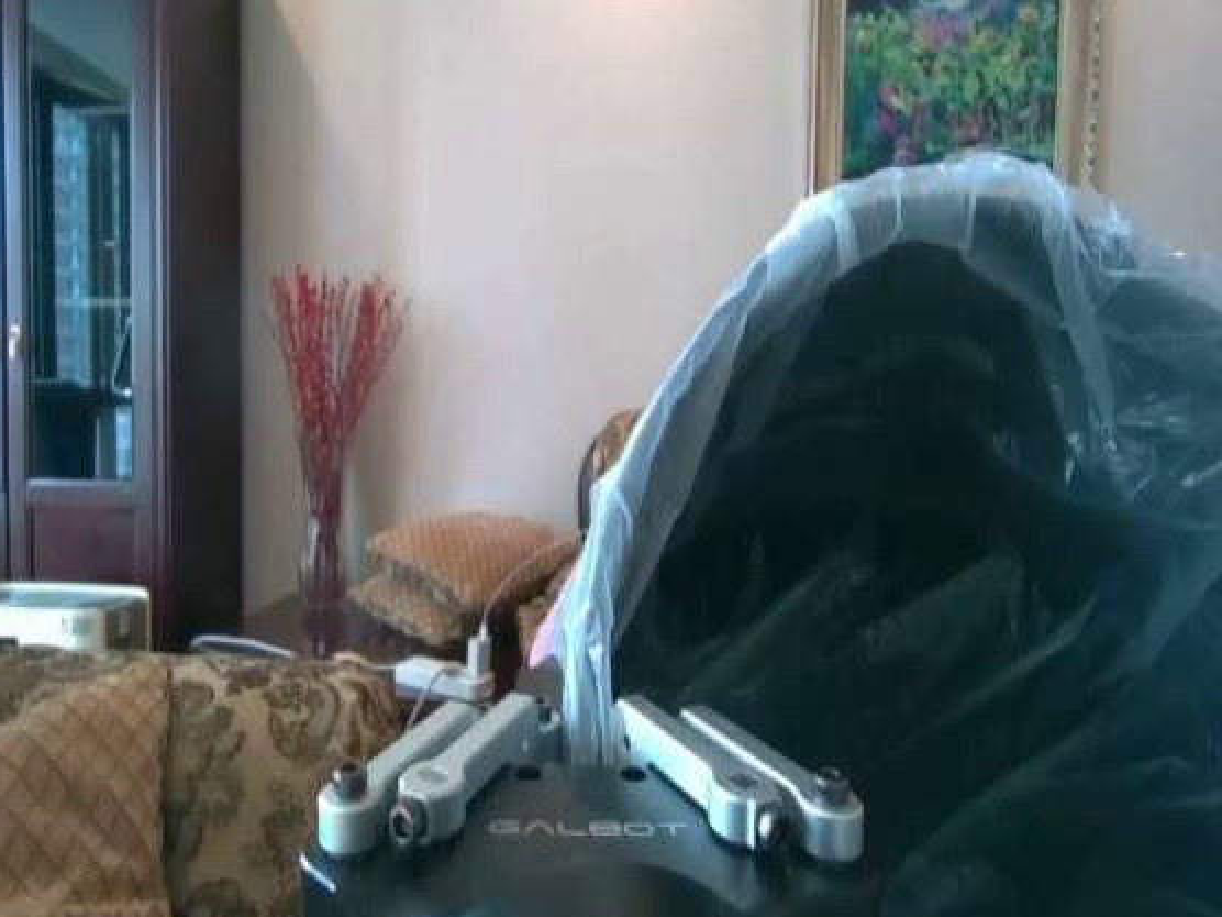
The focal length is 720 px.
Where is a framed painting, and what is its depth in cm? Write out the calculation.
Position in the image: (954, 42)
Edge pixels: (814, 61), (1097, 56)
Apparent size = √((1097 − 814)² + (61 − 56)²) = 283 px
Actual size ≈ 78.0 cm
Distance = focal length × actual size / apparent size = 720 × 78.0 / 283 = 198.4 cm
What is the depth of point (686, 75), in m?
2.175
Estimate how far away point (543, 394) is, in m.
2.215
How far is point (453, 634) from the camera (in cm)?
168.0
